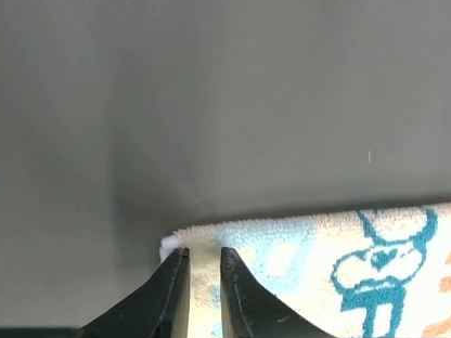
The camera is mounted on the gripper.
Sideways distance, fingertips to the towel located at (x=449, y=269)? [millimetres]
120 mm right
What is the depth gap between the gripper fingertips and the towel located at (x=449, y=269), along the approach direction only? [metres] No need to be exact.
~0.03 m
